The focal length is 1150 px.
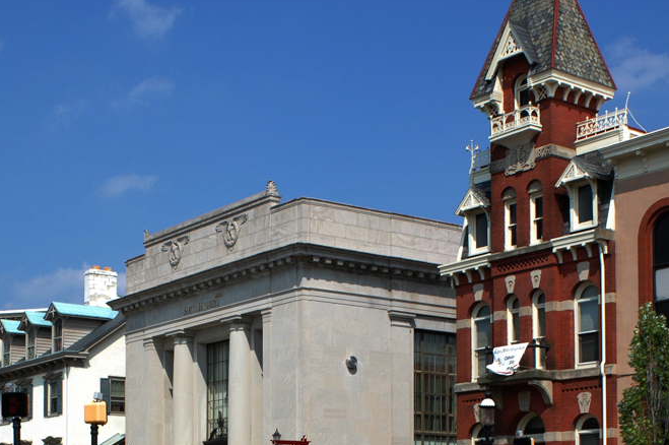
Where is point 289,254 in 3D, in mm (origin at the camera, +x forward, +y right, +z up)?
(43801, -1709, -1224)

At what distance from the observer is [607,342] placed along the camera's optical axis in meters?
33.7

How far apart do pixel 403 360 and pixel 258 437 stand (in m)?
6.64

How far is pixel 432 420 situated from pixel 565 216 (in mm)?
14402

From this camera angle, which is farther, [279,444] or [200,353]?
[200,353]

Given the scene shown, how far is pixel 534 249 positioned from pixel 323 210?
11.1 m

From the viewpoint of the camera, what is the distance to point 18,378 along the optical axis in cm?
6403

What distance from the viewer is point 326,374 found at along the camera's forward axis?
43637 mm

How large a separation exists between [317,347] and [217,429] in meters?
7.83

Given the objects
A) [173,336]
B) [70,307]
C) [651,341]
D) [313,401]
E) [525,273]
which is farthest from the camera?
[70,307]

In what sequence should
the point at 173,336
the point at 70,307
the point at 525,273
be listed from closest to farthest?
1. the point at 525,273
2. the point at 173,336
3. the point at 70,307

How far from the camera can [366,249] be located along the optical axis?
45815mm

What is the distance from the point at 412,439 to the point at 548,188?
14364 millimetres

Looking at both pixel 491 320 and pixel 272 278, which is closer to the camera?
pixel 491 320

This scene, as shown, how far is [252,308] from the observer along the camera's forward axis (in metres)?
46.2

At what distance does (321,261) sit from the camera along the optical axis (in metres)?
44.2

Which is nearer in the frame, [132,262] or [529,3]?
[529,3]

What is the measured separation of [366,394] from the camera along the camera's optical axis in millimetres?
44844

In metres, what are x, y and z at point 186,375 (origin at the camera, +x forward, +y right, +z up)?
(49.85, -6.50, -6.70)

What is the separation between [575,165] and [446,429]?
54.4ft

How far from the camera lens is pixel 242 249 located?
47.2m

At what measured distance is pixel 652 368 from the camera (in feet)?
92.7

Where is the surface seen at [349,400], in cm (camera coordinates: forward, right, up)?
(4421, 59, -689)
